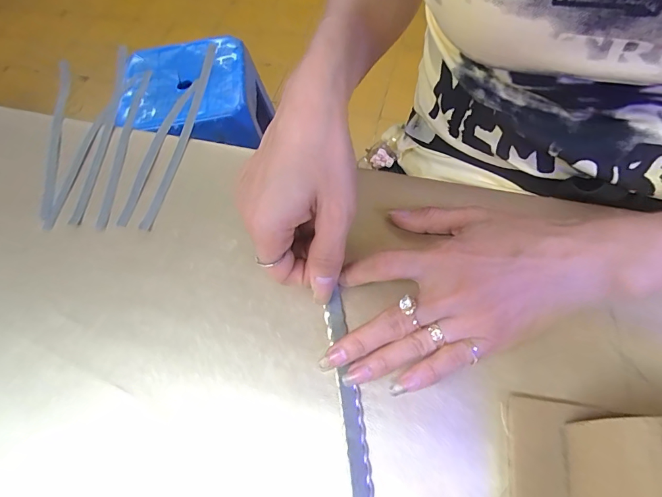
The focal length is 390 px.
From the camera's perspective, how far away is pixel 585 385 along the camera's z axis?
8.77 inches

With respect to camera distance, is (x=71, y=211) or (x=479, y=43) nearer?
(x=479, y=43)

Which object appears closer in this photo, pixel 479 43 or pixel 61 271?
pixel 479 43

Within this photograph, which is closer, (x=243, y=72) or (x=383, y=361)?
(x=383, y=361)

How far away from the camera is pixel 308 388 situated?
0.781 ft

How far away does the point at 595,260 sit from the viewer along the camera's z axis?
0.674 ft

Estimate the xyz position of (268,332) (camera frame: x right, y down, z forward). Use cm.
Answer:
(-4.0, 5.3, 25.3)

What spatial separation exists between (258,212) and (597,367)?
0.702ft

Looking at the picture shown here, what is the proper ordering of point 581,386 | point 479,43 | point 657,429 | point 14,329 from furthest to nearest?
1. point 14,329
2. point 581,386
3. point 479,43
4. point 657,429

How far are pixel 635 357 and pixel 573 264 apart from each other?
72 mm

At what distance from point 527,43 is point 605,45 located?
0.103 feet

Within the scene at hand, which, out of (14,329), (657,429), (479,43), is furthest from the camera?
(14,329)

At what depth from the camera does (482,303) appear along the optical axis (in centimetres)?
21.0

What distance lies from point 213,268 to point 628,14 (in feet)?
0.870

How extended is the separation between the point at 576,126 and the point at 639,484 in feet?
0.633

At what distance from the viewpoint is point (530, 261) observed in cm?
21.0

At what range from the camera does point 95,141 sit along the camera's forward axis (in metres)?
0.335

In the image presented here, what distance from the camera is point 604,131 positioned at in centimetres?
23.0

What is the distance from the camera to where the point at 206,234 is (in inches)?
11.44

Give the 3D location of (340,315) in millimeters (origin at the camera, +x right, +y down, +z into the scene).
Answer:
(6, 42, 250)

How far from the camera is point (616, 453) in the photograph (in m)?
0.168

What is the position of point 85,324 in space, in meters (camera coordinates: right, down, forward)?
(-0.164, 0.050, 0.268)

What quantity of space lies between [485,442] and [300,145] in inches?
7.48
